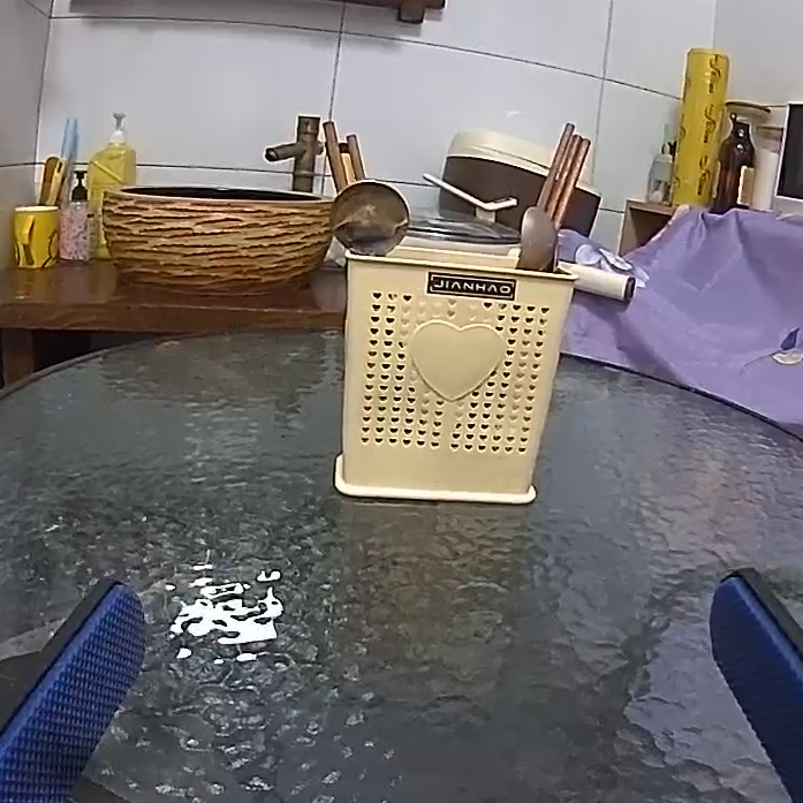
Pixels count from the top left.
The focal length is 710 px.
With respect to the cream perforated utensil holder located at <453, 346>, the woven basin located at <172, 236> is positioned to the left in the frame.
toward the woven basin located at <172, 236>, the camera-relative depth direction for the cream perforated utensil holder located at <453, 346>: farther
